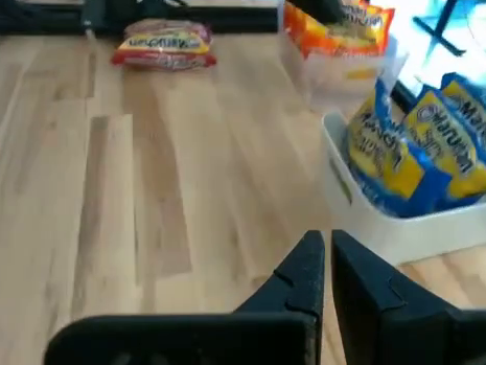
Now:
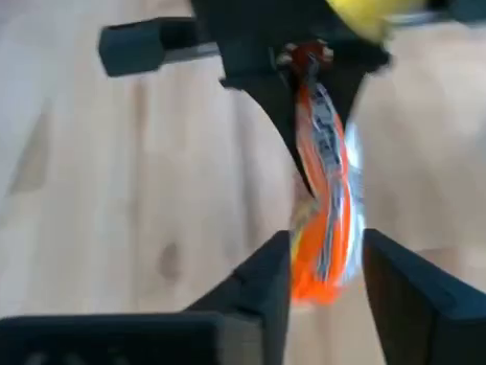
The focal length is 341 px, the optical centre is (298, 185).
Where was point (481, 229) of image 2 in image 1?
hidden
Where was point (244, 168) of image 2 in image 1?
[84, 210]
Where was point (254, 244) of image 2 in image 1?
[81, 280]
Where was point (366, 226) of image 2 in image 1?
[205, 255]
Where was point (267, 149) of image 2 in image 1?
[113, 192]
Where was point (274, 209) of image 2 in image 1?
[110, 246]
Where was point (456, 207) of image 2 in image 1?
[291, 234]
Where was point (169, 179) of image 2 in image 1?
out of view
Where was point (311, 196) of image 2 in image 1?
moved
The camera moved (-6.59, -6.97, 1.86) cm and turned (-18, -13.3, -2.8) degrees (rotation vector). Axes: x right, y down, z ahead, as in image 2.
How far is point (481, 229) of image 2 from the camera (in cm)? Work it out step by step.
Match in image 1: hidden, so can't triangulate
Depth by eye ≈ 27.5 cm
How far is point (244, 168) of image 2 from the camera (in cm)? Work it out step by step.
Match in image 1: (84, 210)
Lens distortion: small
Without the rotation = (84, 210) rotated by (18, 13.3, 2.8) degrees = (179, 96)
Parallax in y = 96 - 168 = -72 px
Pixels from centre = 96 - 185 = -89 px
Depth = (focal length × move down - pixels from centre × move ahead) / parallax = (341 × (-6.97) - (-89) × 1.86) / (-72) = (-2376.77 - (-165.54)) / (-72) = -2211.23 / (-72) = 30.7 cm
